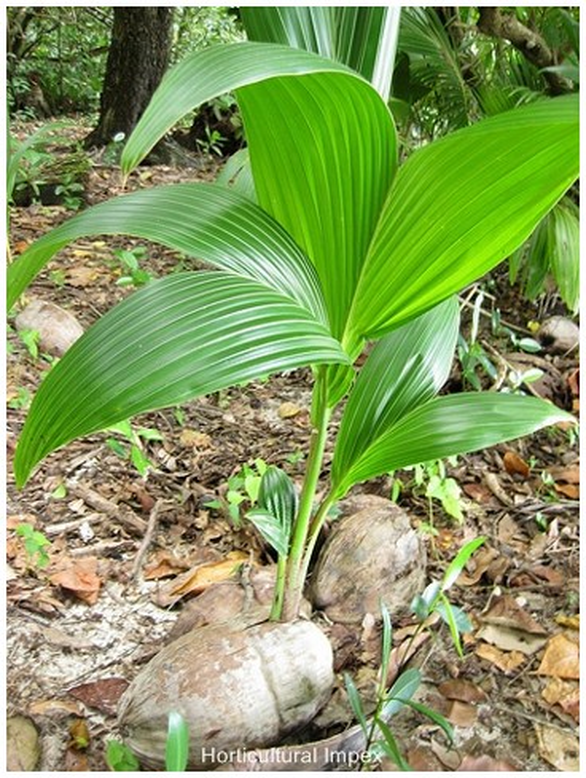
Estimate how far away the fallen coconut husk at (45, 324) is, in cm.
163.1
